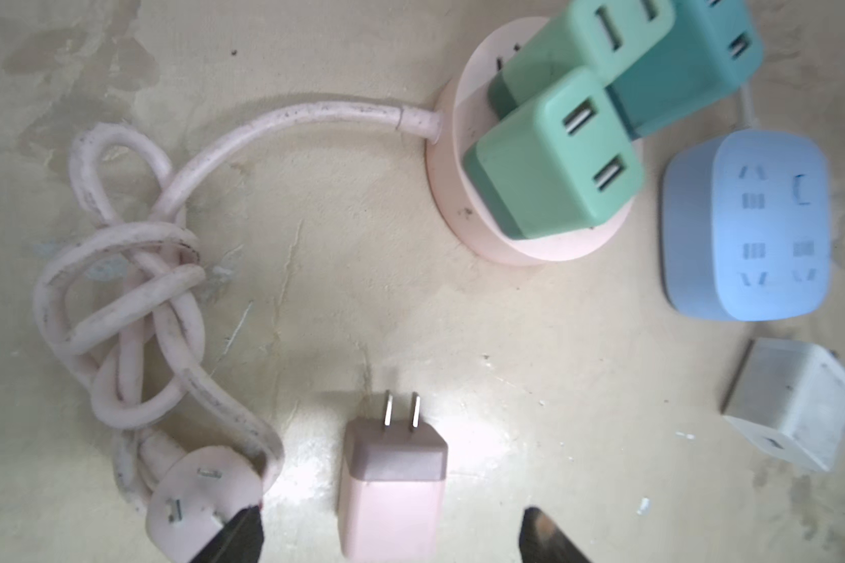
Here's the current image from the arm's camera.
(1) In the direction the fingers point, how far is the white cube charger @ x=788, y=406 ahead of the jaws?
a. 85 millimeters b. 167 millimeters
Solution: a
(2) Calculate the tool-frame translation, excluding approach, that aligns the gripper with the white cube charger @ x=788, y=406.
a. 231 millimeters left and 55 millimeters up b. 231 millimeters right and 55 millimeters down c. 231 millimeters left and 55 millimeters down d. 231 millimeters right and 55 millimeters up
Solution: b
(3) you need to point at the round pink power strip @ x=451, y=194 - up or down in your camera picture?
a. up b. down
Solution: a
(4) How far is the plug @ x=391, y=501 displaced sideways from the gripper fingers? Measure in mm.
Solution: Right: 1 millimeter.
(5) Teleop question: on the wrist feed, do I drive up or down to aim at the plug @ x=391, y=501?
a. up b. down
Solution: b
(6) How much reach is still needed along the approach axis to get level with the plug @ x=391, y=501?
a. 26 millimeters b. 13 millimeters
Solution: a
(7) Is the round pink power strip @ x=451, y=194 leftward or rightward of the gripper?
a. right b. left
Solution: a
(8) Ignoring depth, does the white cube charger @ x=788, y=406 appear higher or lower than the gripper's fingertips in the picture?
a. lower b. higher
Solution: b
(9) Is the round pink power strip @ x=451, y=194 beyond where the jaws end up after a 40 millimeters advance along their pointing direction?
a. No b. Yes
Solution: b
